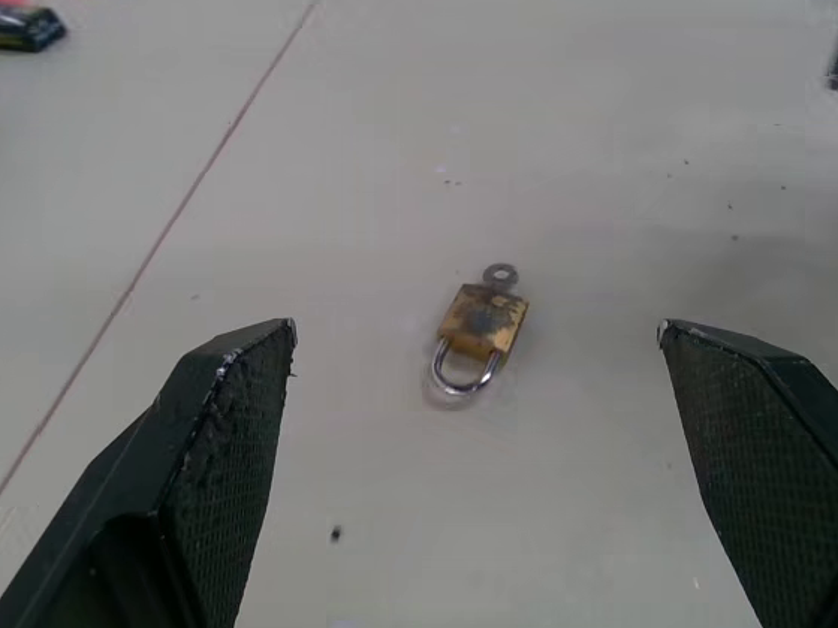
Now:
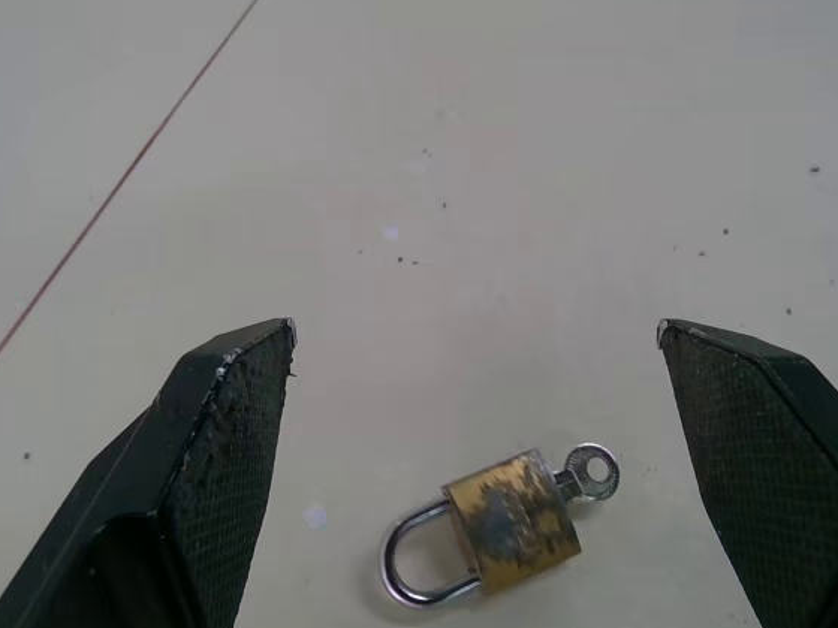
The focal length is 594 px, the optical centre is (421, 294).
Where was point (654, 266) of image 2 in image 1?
[623, 170]
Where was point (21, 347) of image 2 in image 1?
[177, 223]
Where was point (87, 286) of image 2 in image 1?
[217, 187]
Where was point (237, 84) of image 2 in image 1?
[303, 62]
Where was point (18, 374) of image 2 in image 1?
[179, 238]
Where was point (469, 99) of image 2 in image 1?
[482, 70]
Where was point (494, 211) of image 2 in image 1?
[507, 139]
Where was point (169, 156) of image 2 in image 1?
[261, 109]
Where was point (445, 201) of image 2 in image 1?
[470, 133]
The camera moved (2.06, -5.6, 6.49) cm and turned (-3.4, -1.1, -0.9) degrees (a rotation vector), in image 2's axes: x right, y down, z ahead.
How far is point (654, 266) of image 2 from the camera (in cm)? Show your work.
In image 1: (623, 170)
Lens distortion: small
With the camera's turn undone = (623, 170) rotated by (3.4, 1.1, 0.9) degrees = (641, 135)
Disparity in y = 135 - 266 = -131 px
Pixels from centre = 135 - 294 = -159 px
Depth = (focal length · move down - pixels from centre · move ahead) / disparity = (594 · (-5.6) - (-159) · 6.49) / (-131) = (-3326.4 - (-1031.91)) / (-131) = -2294.49 / (-131) = 17.5 cm
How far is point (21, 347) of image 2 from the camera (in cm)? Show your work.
In image 1: (177, 223)
Lens distortion: small
With the camera's turn undone = (177, 223) rotated by (3.4, 1.1, 0.9) degrees = (190, 184)
Disparity in x = 190 - 21 = 169 px
Pixels from centre = 190 - 421 = -231 px
Depth = (focal length · move right - pixels from centre · move ahead) / disparity = (594 · 2.06 - (-231) · 6.49) / 169 = (1223.64 - (-1499.19)) / 169 = 2722.83 / 169 = 16.1 cm
